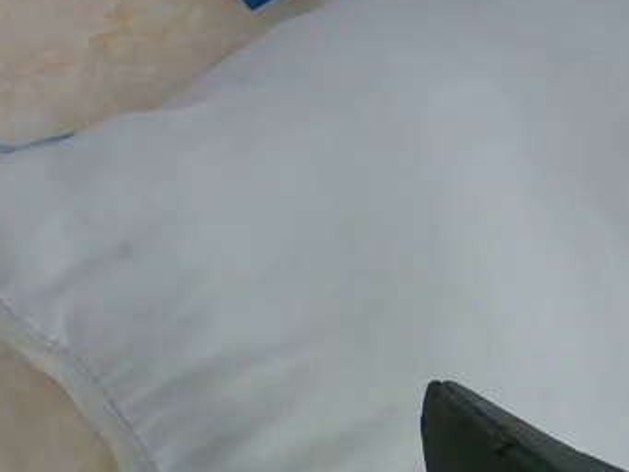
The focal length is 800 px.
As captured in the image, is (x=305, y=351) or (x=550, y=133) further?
(x=550, y=133)

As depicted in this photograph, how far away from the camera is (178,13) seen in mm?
502

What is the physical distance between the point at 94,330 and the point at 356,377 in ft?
0.32

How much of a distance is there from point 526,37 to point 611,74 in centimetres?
3.6

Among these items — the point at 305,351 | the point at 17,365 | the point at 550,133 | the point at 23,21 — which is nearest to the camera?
the point at 305,351

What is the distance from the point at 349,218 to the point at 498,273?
0.184ft

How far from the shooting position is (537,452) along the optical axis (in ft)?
0.37

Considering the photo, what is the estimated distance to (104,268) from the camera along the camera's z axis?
11.38 inches

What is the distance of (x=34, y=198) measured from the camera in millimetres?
302

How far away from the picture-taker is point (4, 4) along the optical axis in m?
0.46

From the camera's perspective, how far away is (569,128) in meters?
0.32

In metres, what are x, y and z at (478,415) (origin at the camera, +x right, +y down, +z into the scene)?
(0.025, 0.028, 0.128)

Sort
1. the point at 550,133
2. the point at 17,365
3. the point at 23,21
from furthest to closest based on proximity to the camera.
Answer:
the point at 23,21, the point at 17,365, the point at 550,133

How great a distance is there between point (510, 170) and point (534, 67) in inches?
1.96

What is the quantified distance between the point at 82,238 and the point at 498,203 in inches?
6.06

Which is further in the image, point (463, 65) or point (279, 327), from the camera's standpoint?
point (463, 65)

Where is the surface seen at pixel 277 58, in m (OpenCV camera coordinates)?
(-0.016, -0.073, 0.337)

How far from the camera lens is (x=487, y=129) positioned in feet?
1.03

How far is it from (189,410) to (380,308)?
7.8 cm

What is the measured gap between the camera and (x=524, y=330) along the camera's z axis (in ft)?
0.96

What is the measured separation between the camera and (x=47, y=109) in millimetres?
447

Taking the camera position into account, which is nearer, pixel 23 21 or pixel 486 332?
pixel 486 332

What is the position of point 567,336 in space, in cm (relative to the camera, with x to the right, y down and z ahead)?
(8.8, 3.6, 29.7)
